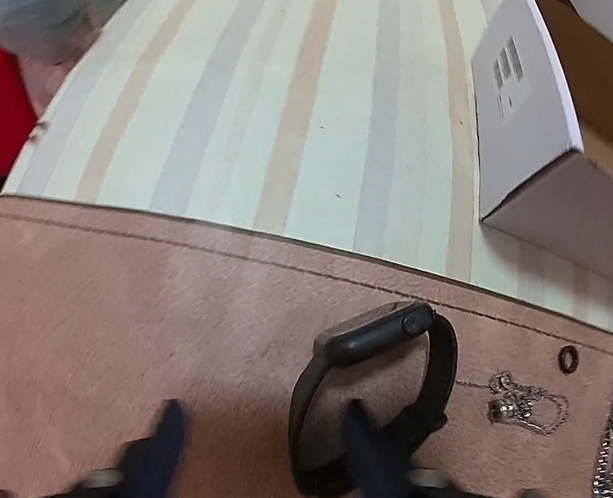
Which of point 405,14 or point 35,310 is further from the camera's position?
point 405,14

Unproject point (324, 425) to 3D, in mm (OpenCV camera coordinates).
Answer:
(8, 64, 124)

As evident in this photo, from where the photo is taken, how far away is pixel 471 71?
0.615 ft

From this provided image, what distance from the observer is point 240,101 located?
0.533 feet

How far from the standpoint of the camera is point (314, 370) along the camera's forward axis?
11.7cm

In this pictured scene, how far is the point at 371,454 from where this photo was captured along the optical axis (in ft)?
0.28

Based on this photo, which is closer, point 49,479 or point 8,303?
point 49,479

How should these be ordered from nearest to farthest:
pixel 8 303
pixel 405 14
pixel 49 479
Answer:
pixel 49 479 < pixel 8 303 < pixel 405 14

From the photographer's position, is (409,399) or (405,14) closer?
(409,399)

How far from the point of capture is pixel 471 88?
182 mm

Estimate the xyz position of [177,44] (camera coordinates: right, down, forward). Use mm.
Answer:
(-65, -116, 173)

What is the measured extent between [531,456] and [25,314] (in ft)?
0.77

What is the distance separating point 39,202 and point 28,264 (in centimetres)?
3.0

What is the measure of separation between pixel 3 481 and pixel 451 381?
0.647 feet

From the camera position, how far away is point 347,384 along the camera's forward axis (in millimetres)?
128

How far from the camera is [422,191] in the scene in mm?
156

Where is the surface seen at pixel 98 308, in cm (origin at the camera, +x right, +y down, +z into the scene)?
(-8.1, 2.1, 12.8)

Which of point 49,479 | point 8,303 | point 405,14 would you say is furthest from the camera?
point 405,14

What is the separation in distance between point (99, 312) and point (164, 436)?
0.06 m

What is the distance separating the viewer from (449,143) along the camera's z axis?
0.546 ft

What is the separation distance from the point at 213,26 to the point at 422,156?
0.13m

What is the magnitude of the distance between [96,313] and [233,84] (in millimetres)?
121

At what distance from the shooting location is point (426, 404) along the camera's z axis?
124 mm
